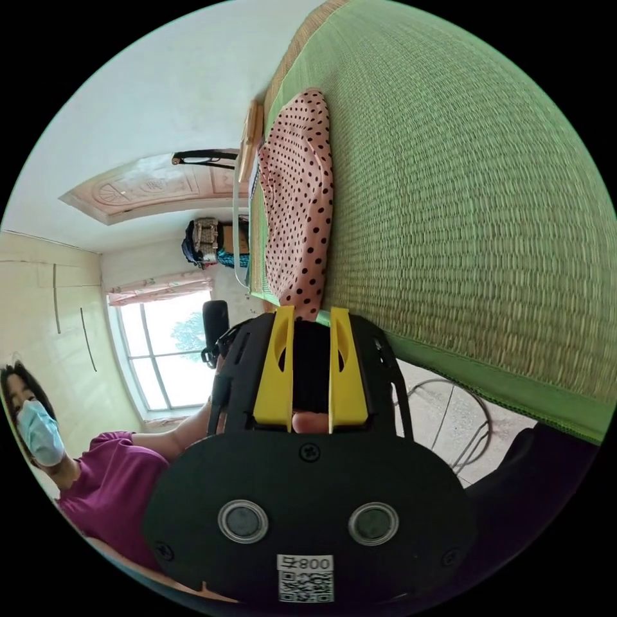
- point 471,290 further than 4.6 centimetres from cam
(yes/no)
- yes
- How much distance separates the camera from point 182,267? Answer in cm. Roughly is fine. Spell it out.
- two hundred sixty-five centimetres
- Taking depth into account, what's the distance between point 471,290 and point 171,202? Answer in cm. Roughly is fine. Spell it out.
- two hundred sixty-eight centimetres
- Give an estimate of the distance between point 393,237 and point 462,224. Answer in cm. Roughly is fine. Spell it out.
- six centimetres
- 180 centimetres: is point 259,241 farther than that from the camera? (yes/no)
- no
- Looking at this photo, what's the depth of point 462,224? Answer in cm. Roughly is fine. Spell it out.
- eight centimetres
- Find which of point 393,237 and point 173,421 lies farther from the camera.
- point 173,421
